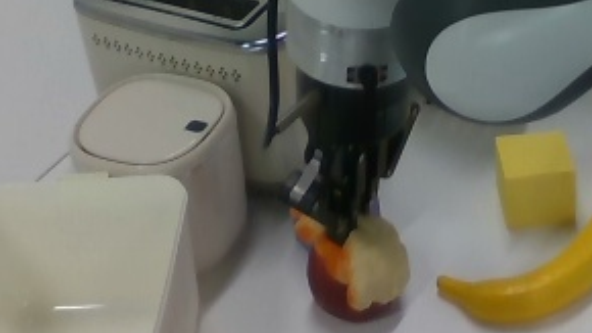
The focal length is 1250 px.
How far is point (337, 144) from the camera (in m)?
0.779
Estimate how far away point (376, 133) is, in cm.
77.6
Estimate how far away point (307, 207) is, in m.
0.787
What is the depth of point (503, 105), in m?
0.607
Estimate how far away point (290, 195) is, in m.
0.794
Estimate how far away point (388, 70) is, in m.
0.736
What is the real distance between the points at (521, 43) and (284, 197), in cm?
26.5
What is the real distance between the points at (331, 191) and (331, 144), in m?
0.071
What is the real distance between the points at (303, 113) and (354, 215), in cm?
10.3
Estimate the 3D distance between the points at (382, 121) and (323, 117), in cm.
3.7
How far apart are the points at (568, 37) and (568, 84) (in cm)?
2.9
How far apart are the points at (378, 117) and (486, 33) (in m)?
0.195
